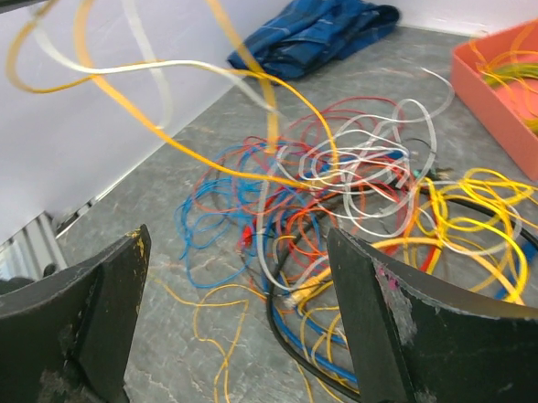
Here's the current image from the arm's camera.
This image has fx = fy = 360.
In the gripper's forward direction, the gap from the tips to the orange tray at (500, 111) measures 24.3 cm.
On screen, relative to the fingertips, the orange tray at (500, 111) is higher.
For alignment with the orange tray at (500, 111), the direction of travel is right.
